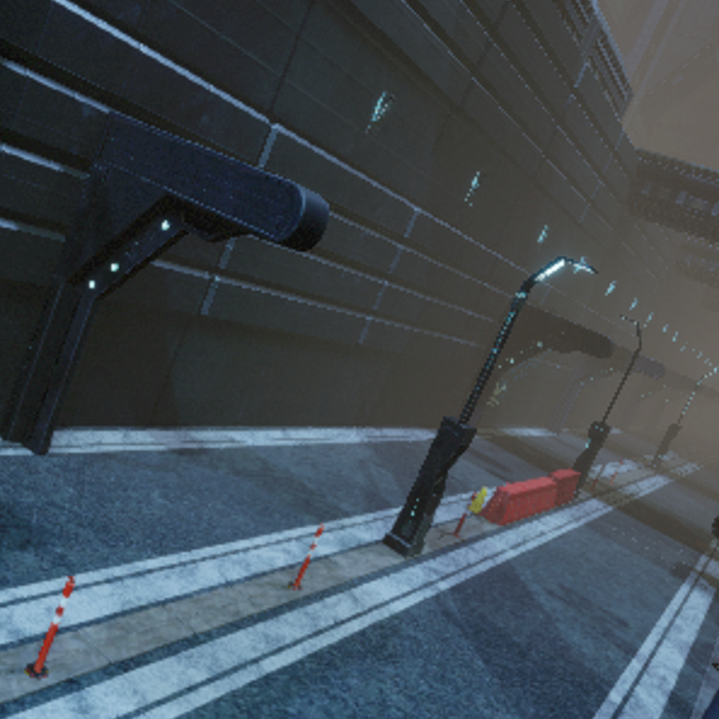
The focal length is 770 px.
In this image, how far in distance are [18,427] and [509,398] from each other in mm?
23523

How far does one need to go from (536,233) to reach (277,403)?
12.8 meters

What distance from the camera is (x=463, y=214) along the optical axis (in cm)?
2122

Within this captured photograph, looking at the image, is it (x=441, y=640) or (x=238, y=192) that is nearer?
(x=238, y=192)

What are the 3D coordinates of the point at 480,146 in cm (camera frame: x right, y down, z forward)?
(305, -546, 2036)

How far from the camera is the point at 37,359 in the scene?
1082 centimetres

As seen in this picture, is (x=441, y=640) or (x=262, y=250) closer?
(x=441, y=640)

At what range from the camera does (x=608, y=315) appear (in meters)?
39.3

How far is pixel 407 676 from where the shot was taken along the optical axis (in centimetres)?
951

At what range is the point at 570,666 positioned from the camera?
39.1ft

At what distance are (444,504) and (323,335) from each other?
4.70 metres

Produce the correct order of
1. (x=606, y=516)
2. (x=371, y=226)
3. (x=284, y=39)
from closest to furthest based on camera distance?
(x=284, y=39)
(x=371, y=226)
(x=606, y=516)

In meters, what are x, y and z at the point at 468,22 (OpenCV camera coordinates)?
(2.28, -7.20, 17.00)

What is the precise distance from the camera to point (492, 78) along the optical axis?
1890 centimetres

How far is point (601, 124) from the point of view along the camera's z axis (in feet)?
86.2

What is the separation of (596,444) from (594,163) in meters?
10.0

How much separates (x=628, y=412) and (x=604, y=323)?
55.7ft

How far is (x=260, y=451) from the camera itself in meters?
15.6

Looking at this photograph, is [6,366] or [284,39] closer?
[6,366]

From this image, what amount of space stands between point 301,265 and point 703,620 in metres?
11.7

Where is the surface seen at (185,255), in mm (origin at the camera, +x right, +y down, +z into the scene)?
(-2944, -1725, 12816)

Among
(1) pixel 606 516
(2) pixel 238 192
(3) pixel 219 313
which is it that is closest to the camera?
(2) pixel 238 192

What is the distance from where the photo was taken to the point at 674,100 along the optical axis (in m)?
69.9
